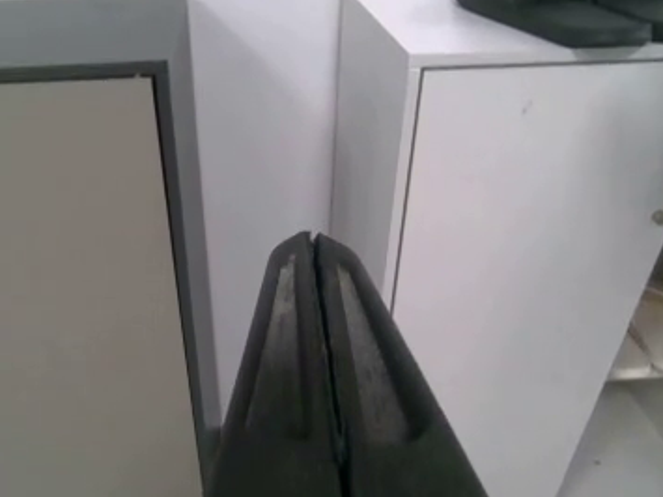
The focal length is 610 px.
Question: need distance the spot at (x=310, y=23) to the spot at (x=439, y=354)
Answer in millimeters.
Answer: ~406 mm

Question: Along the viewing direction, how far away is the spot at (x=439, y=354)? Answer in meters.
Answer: ~0.656 m

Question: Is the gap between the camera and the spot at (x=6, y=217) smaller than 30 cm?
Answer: no

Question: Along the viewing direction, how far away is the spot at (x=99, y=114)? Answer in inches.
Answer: ~18.2 in

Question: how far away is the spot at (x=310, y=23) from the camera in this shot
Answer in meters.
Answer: ~0.729 m

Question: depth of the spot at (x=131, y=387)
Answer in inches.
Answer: ~24.0 in

